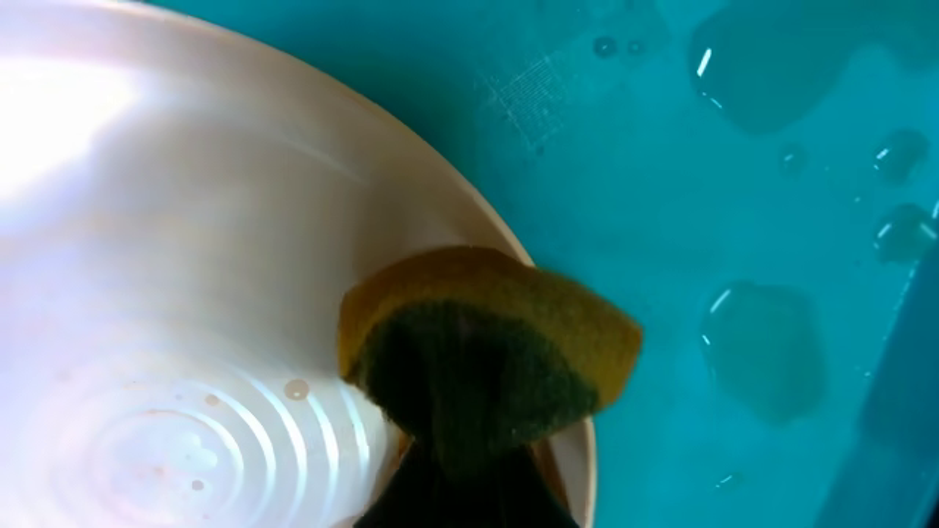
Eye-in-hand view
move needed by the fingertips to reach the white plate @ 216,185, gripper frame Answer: 5.1 cm left, then 4.5 cm up, then 2.2 cm forward
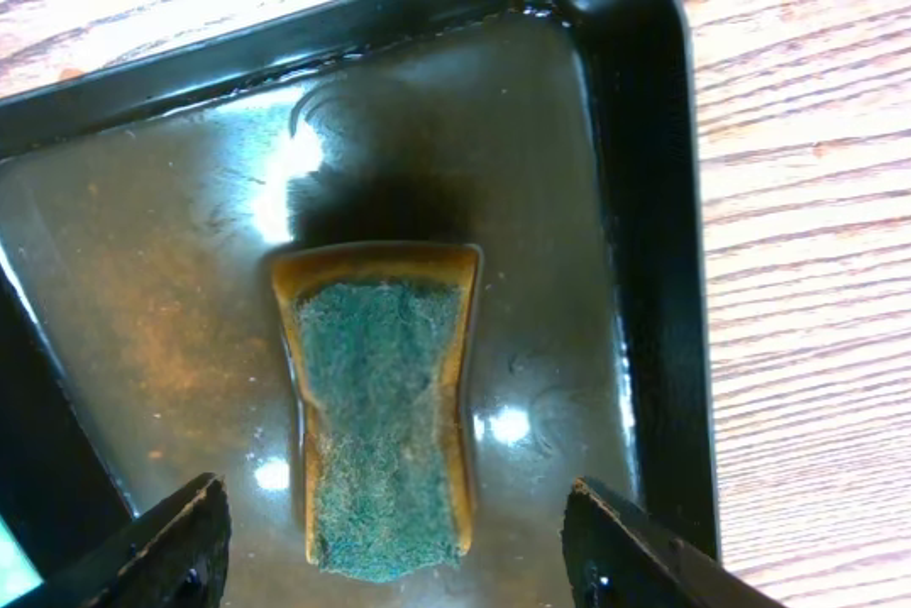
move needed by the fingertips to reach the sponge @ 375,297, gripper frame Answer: 0.5 cm left, then 1.6 cm up, then 5.3 cm forward
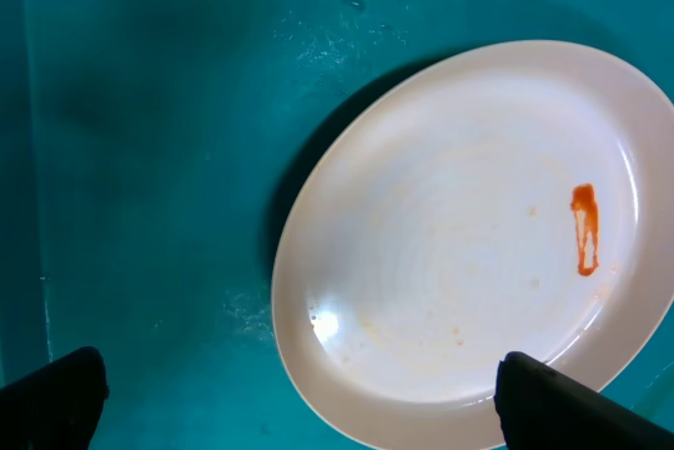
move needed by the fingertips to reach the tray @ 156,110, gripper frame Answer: 5.1 cm left, then 4.6 cm up, then 7.7 cm forward
